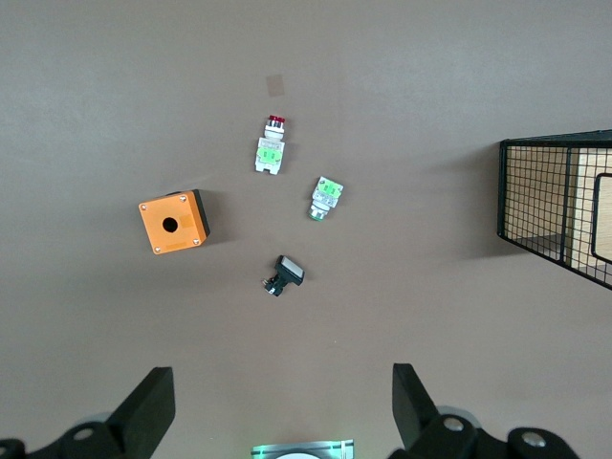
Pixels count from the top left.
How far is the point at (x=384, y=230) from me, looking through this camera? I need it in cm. 60.4 cm
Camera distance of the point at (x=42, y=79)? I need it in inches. 20.9 in
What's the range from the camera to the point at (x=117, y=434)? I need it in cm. 11.1 cm
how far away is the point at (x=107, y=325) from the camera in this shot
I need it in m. 0.630 m
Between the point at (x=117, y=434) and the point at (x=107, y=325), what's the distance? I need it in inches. 23.7 in
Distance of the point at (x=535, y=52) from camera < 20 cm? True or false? false
